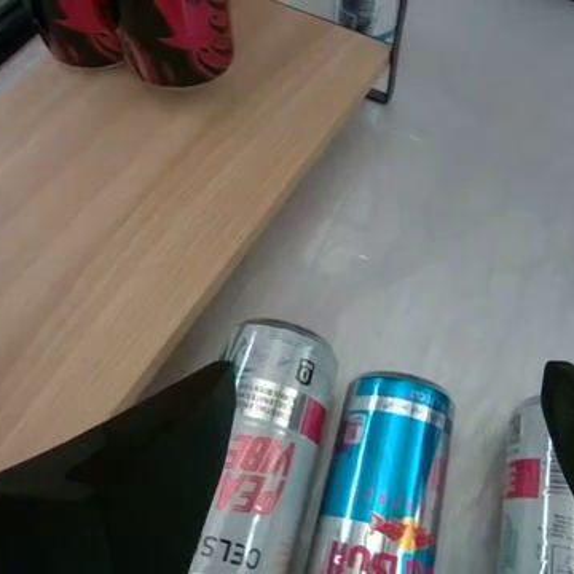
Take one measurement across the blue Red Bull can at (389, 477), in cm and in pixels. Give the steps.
Real size ≈ 4.9 cm
Edge pixels: (329, 470), (444, 485)
Apparent size = √((444 − 329)² + (485 − 470)²) = 116 px
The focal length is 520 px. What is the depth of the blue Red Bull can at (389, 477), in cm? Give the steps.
Depth = focal length × real size ÷ apparent size = 520 × 4.9 ÷ 116 = 22.0 cm
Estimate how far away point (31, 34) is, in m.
0.402
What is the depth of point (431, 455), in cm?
21.8
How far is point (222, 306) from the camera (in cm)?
30.1
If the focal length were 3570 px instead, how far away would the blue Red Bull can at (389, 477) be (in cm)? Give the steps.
Depth = focal length × real size ÷ apparent size = 3570 × 4.9 ÷ 116 = 150.8 cm
